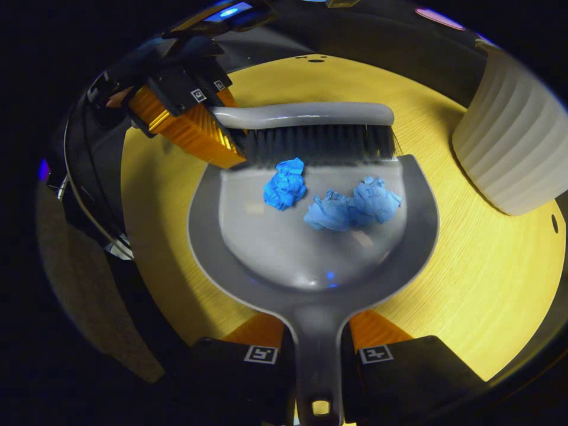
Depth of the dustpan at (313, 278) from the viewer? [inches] About 5.7 inches.
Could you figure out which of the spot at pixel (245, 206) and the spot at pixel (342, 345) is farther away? The spot at pixel (245, 206).
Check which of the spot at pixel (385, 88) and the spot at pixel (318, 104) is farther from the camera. The spot at pixel (385, 88).
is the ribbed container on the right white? yes, it's a white or off-white color.
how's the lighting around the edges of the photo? very dark around the edges
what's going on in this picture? a gripper holds a grey brush over a dustpan with crumpled blue bits in it, on a round yellowish table with a white ribbed container nearby.
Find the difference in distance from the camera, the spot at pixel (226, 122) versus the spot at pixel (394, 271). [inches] About 0.9 inches.
